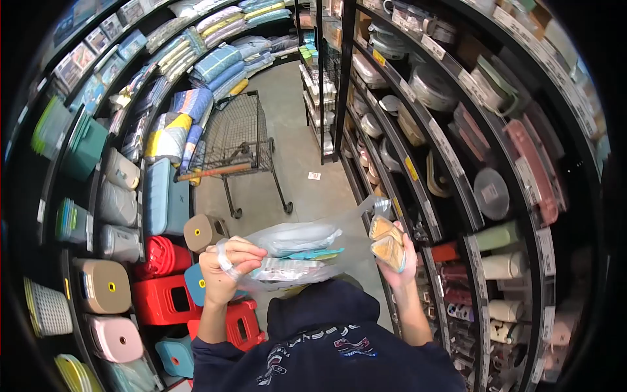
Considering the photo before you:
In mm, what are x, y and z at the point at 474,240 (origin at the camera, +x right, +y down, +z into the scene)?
(461, 102, 417)

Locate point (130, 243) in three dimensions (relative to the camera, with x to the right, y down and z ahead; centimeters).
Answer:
(-117.7, 25.8, 89.2)

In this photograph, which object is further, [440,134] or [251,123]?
[251,123]

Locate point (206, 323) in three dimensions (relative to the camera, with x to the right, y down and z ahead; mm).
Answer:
(-185, 212, 273)

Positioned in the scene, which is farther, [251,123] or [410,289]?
[251,123]

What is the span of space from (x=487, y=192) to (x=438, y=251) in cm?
37.7

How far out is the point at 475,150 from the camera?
40.5 centimetres

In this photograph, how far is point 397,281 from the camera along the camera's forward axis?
384 millimetres

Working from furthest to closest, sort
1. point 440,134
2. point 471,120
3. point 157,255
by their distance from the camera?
point 157,255 → point 440,134 → point 471,120

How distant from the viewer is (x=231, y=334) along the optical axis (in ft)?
3.186

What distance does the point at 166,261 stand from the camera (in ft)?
3.690

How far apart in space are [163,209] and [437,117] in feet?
5.647

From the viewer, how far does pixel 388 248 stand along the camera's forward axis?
335 mm

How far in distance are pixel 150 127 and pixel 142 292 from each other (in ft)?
4.758

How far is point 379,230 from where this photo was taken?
0.364 meters

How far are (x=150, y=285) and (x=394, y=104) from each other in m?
1.681

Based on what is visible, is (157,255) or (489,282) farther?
(157,255)

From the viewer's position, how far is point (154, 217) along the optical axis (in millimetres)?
1211

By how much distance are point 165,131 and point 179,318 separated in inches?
63.41

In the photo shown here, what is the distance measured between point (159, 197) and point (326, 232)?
55.00 inches

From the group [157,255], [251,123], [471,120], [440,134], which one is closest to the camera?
[471,120]

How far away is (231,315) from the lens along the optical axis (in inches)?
43.03

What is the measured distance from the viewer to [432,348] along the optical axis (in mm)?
305
